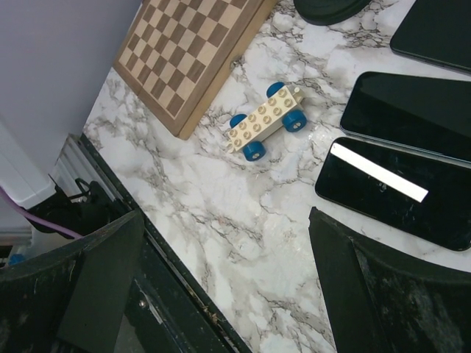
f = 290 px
Prompt: If the toy car slid steadily rightward across the picture while the phone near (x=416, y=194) stayed put, would their side-to-side gap shrink at first?
(A) yes
(B) no
Response: A

Prompt: Which horizontal direction in the image must a gripper holding the phone go to deliver it to the toy car, right or left?
(A) right
(B) left
Response: B

Prompt: If someone viewed this photo upside down, would the phone look lower than the toy car to them?
(A) yes
(B) no
Response: B

